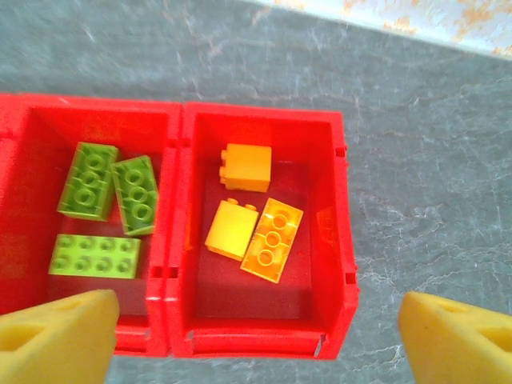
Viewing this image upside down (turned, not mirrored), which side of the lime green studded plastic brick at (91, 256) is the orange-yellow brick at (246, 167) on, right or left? Left
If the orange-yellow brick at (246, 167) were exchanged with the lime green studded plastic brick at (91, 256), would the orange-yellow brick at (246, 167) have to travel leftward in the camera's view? Yes
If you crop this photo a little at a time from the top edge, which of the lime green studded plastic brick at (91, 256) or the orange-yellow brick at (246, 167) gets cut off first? The orange-yellow brick
